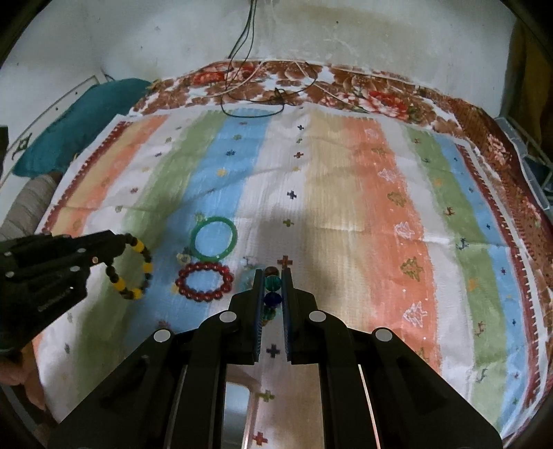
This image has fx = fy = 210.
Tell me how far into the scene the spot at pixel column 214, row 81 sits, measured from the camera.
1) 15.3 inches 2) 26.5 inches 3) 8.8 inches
2) 26.5 inches

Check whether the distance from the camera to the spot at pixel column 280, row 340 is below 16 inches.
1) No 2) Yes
2) Yes

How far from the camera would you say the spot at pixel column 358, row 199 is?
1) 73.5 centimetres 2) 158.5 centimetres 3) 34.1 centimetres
3) 34.1 centimetres

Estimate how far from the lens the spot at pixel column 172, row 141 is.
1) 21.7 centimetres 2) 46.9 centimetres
2) 46.9 centimetres

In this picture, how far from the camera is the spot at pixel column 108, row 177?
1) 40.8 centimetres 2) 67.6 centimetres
1) 40.8 centimetres

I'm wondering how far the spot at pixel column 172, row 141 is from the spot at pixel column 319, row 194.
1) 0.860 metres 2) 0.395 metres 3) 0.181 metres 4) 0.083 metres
2) 0.395 metres

